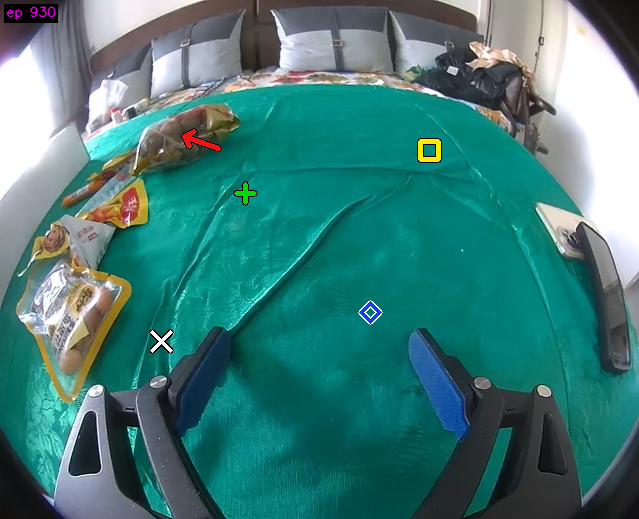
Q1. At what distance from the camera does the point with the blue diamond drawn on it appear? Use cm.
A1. 12.3 centimetres

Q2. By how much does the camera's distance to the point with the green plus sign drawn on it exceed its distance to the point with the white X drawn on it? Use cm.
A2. 7.3 centimetres

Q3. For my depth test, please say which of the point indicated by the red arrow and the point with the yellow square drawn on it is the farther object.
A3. the point with the yellow square drawn on it

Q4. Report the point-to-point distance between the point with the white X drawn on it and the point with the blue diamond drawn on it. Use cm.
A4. 11.6 centimetres

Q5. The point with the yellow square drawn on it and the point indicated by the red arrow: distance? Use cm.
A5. 26.2 centimetres

